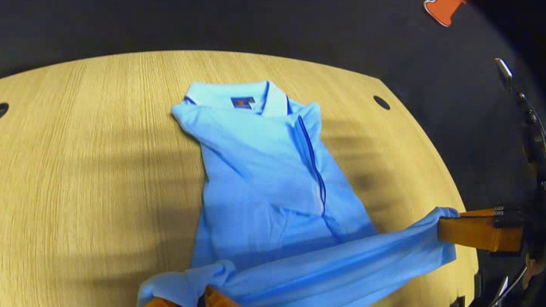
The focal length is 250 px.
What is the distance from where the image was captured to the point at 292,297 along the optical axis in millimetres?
188

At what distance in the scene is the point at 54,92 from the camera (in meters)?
0.293

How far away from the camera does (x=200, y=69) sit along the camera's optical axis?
42.4 cm

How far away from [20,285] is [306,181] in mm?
368

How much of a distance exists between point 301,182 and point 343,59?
473 millimetres

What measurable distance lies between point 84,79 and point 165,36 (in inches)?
7.15

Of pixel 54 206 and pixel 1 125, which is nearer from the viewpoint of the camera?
pixel 54 206

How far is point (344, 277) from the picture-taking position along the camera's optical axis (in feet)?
0.714

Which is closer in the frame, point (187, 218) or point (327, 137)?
point (187, 218)

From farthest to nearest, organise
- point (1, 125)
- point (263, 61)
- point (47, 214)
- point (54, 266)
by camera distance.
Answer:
point (263, 61)
point (1, 125)
point (47, 214)
point (54, 266)

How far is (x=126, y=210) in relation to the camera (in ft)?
0.708

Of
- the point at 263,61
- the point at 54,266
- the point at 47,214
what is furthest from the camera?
the point at 263,61

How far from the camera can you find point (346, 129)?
0.453 m

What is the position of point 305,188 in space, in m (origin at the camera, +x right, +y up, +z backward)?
(0.041, -0.047, -0.302)

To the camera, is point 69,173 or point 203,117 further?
point 203,117

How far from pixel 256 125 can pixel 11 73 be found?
0.497 m

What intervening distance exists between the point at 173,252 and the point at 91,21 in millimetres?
432

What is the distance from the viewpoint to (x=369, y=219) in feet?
1.046

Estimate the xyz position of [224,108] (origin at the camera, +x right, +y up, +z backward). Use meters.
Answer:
(-0.067, 0.075, -0.350)

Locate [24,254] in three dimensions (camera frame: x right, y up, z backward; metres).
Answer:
(-0.251, -0.112, -0.131)

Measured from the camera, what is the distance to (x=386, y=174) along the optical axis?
1.358ft

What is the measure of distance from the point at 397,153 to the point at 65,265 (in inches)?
23.22

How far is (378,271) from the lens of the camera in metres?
0.235
